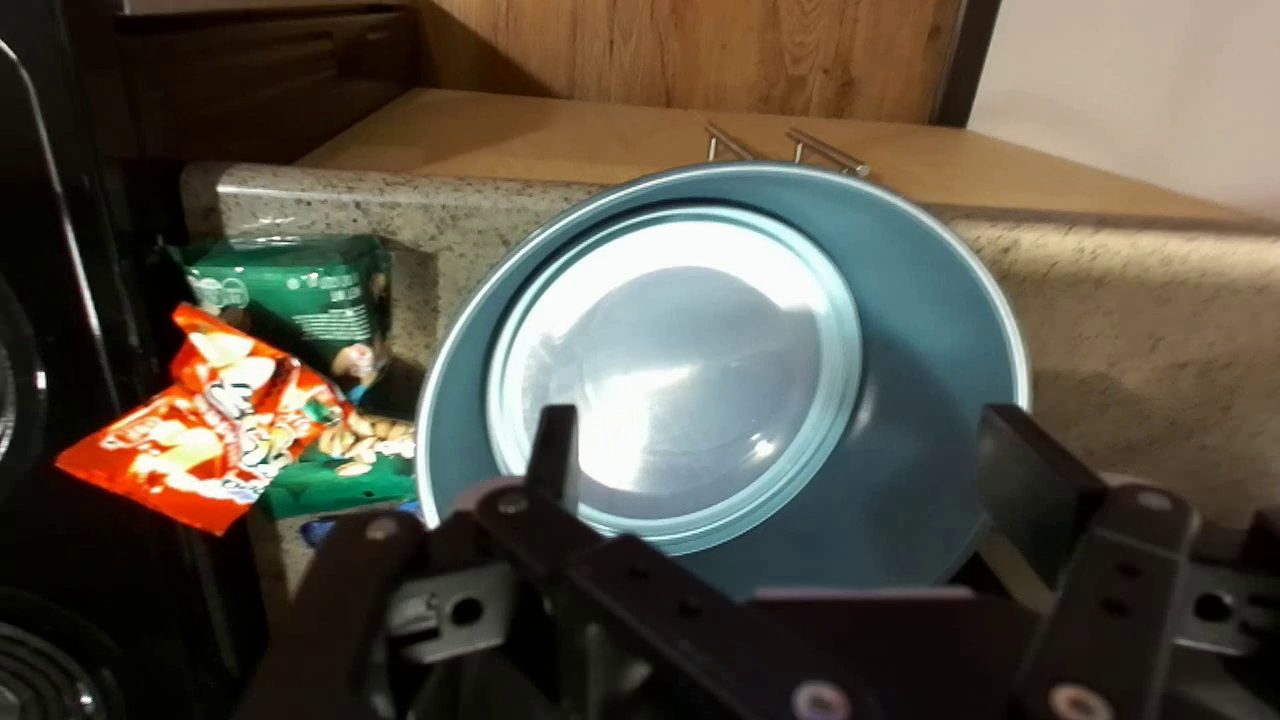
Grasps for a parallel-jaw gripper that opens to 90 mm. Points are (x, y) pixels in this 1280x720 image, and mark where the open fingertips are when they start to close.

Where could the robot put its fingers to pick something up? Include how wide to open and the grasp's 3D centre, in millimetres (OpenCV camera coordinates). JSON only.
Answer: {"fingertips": [[152, 367], [314, 463]], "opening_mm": 90, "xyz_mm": [-211, 29, 380]}

